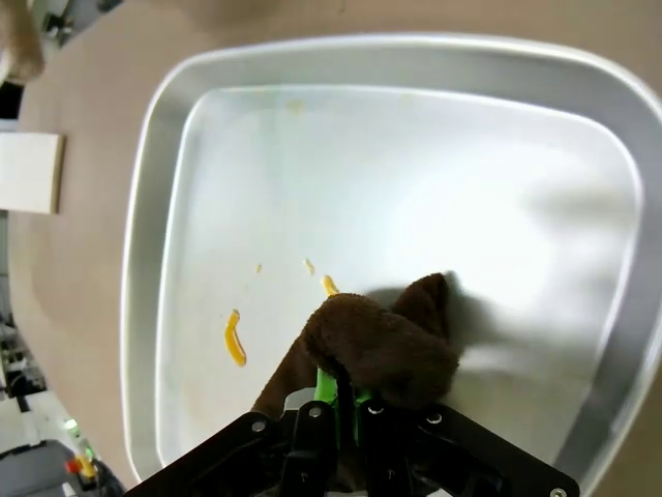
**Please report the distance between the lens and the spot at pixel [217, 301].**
22.5 centimeters

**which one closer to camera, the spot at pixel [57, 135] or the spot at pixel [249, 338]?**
the spot at pixel [249, 338]

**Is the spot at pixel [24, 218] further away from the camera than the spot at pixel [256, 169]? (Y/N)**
Y

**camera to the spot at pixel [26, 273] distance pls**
54.9 centimeters

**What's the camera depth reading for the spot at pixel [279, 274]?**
19.8 centimeters

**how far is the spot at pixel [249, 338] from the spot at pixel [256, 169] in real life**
9.6 centimeters

